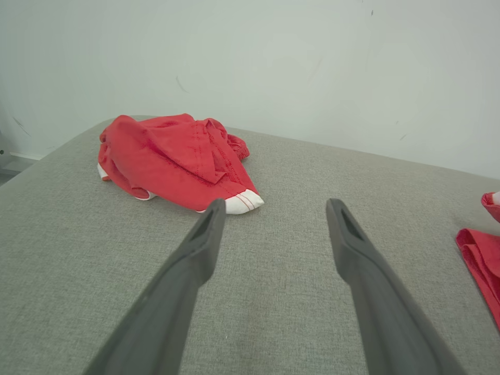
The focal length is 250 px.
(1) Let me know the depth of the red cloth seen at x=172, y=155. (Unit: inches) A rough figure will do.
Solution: Around 10 inches
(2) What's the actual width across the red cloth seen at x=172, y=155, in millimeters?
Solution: Around 148 millimeters
